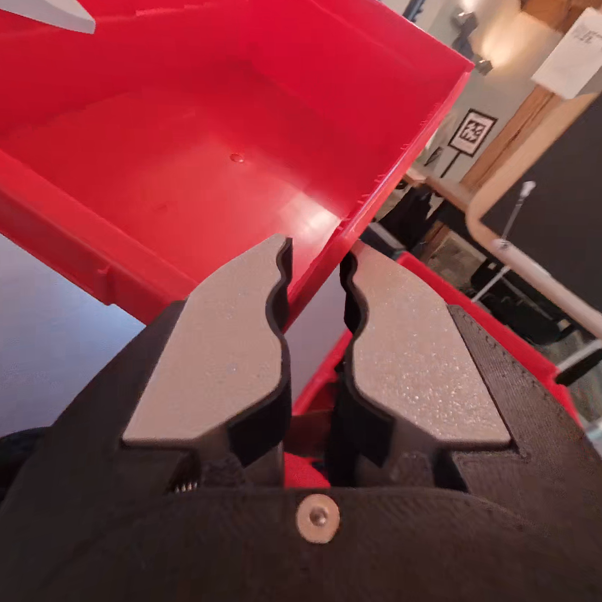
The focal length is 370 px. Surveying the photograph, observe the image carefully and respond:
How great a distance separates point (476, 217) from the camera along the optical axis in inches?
19.58

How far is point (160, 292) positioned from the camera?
12.8 cm

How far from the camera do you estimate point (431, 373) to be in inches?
3.02

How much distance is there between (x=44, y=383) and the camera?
0.756 feet

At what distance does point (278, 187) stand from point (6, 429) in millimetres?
207

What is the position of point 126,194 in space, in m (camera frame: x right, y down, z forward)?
(-0.100, -0.063, 0.214)

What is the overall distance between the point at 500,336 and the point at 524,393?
0.386 metres

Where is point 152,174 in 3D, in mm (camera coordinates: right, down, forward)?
(-92, -80, 227)

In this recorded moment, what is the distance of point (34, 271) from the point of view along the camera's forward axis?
278mm

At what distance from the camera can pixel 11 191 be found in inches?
5.04

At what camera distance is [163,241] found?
206 mm

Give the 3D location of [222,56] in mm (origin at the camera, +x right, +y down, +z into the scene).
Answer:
(-70, -221, 314)

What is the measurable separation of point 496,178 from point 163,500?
556mm

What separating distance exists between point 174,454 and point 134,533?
14 mm

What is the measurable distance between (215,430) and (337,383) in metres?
0.242

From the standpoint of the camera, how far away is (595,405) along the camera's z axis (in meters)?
2.781

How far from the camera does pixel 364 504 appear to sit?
54mm

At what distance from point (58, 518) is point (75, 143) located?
0.742 feet
